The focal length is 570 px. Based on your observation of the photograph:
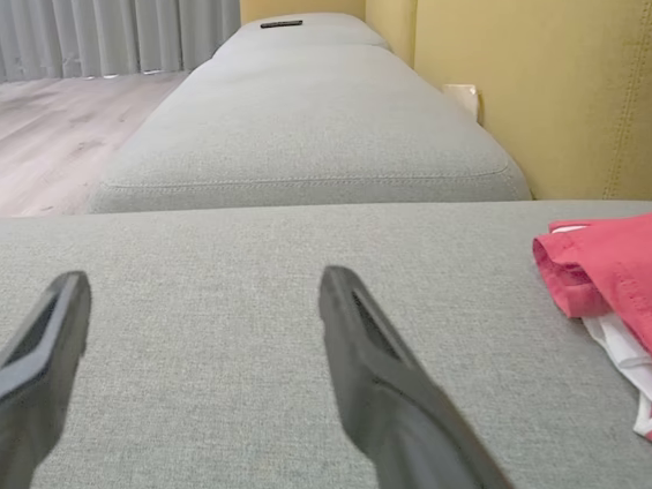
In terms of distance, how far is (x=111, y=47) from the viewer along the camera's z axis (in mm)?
3677

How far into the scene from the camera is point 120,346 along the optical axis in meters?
0.291

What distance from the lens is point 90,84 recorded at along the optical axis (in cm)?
337.2

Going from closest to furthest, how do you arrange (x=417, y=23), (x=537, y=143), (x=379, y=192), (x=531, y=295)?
1. (x=531, y=295)
2. (x=379, y=192)
3. (x=537, y=143)
4. (x=417, y=23)

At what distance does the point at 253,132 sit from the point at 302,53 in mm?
684

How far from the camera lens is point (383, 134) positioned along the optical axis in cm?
76.7

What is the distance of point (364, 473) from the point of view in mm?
234

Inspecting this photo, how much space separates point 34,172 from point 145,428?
1.831m

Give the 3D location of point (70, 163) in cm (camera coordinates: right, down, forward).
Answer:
(-90.0, -29.4, 188.9)

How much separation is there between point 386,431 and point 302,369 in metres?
0.204

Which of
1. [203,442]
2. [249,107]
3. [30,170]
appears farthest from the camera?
[30,170]

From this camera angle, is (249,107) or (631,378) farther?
(249,107)

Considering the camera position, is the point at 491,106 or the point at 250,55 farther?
the point at 250,55

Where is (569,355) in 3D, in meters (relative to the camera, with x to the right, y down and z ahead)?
(0.116, 0.054, 0.307)

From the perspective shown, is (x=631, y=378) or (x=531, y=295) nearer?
(x=631, y=378)

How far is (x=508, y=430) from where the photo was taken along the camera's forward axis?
260 millimetres

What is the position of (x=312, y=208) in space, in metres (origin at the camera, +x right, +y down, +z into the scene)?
(-0.013, -0.032, 0.508)

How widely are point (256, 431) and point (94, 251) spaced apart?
219 mm

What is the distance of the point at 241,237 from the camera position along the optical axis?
422 millimetres

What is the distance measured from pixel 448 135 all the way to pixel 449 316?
0.502 meters

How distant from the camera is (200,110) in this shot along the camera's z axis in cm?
90.3

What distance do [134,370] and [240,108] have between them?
2.175 feet

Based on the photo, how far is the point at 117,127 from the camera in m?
2.359
